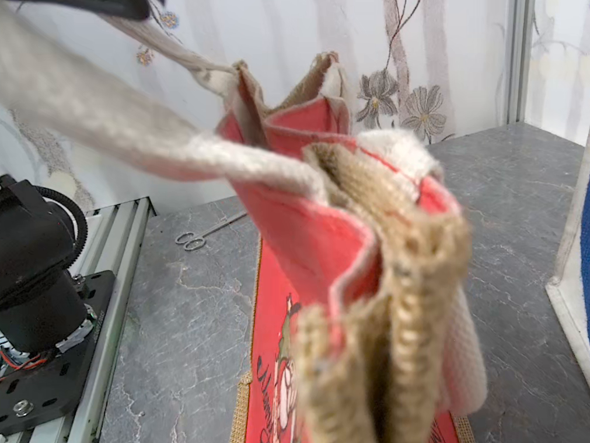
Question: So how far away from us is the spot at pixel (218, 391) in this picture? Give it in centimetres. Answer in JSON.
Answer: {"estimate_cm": 36.2}

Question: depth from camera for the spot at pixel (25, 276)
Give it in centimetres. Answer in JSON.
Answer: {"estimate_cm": 39.3}

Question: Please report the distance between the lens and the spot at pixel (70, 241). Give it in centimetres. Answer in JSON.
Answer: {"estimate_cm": 41.5}

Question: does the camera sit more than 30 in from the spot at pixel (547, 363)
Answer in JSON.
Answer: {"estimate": false}

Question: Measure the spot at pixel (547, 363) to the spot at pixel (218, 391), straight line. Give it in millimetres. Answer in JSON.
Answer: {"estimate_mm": 284}

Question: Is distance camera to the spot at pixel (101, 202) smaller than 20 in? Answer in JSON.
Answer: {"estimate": false}

